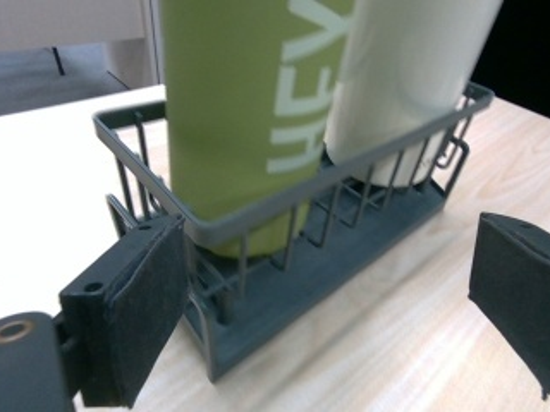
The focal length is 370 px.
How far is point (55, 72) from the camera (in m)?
1.935
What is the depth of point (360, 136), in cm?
22.6
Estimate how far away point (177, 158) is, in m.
0.154
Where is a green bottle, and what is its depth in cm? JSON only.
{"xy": [253, 50], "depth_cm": 11.7}
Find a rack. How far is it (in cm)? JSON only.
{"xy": [253, 292], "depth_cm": 20.1}
